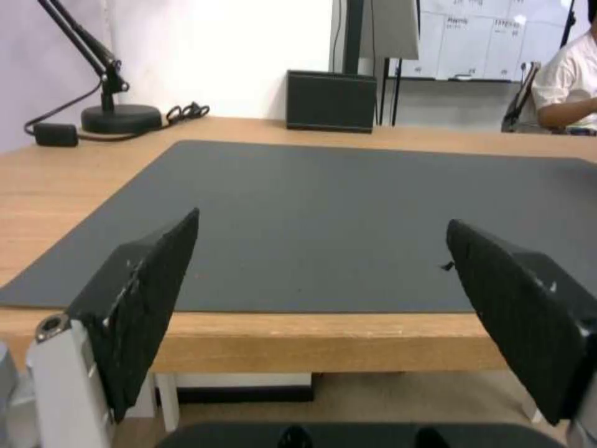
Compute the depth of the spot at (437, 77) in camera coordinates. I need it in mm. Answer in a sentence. That's 2782 mm.
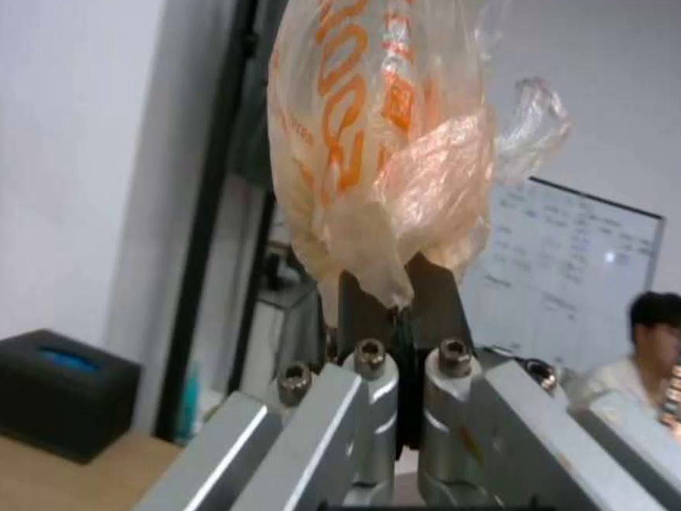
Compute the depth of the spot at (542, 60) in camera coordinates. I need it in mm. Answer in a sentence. That's 2803 mm.
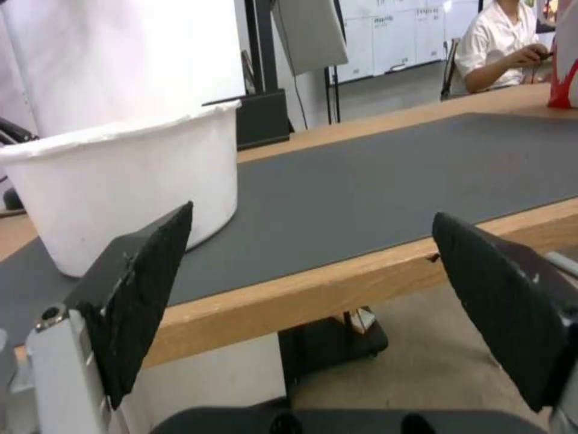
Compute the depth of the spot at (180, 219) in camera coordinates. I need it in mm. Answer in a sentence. That's 120 mm.
